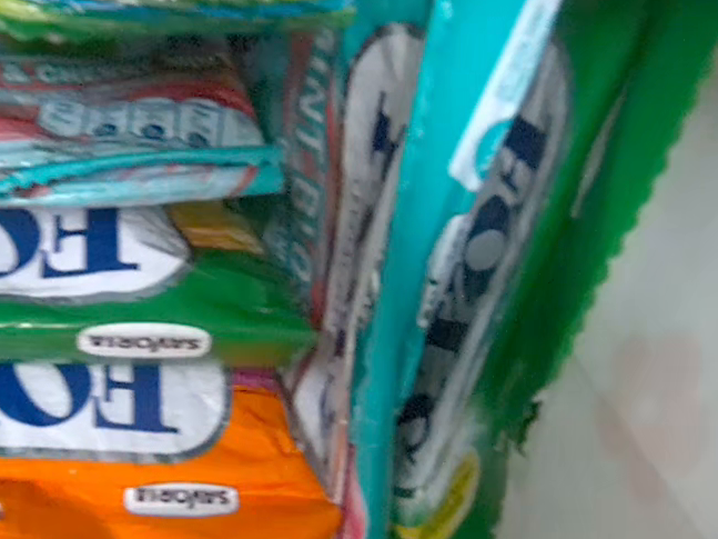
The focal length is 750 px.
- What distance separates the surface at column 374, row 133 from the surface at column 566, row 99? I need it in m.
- Estimated: 0.029 m.
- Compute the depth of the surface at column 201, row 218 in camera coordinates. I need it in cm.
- 14.4 cm from the camera.
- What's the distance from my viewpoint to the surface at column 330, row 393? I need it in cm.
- It's 14.7 cm away.
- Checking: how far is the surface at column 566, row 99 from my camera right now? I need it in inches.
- Approximately 4.9 in.
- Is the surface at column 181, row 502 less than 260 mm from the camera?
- yes
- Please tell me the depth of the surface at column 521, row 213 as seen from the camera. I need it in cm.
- It's roughly 13.0 cm from the lens.
